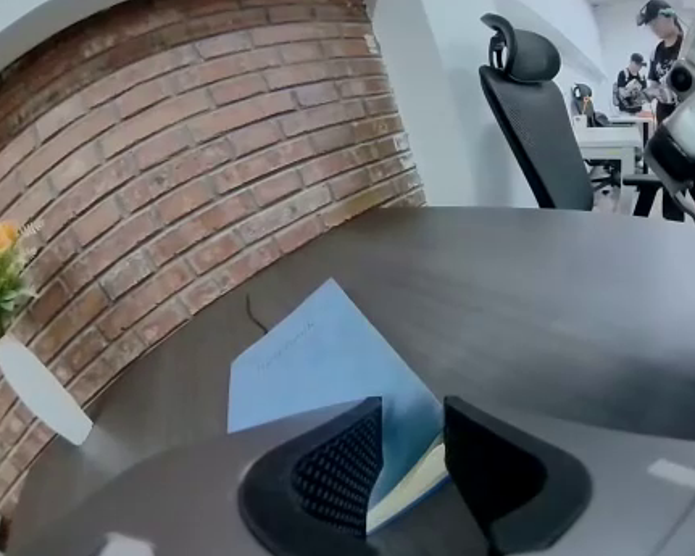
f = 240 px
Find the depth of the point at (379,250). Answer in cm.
approx. 38.5cm
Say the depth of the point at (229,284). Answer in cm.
approx. 53.2cm
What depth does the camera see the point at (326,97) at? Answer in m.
approx. 0.541m
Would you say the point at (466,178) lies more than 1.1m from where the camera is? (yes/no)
no
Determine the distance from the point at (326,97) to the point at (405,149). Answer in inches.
approx. 10.9in
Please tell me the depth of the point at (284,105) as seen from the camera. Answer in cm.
approx. 50.4cm
